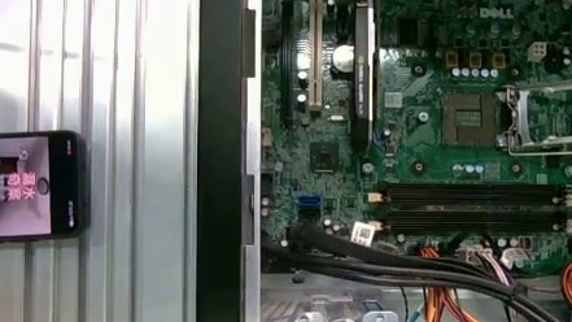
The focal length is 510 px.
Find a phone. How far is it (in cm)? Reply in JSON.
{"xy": [16, 183], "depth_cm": 37.3}
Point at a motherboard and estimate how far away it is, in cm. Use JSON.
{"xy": [436, 174], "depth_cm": 38.8}
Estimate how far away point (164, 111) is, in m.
0.393
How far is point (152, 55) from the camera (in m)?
0.394
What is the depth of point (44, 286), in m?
0.385
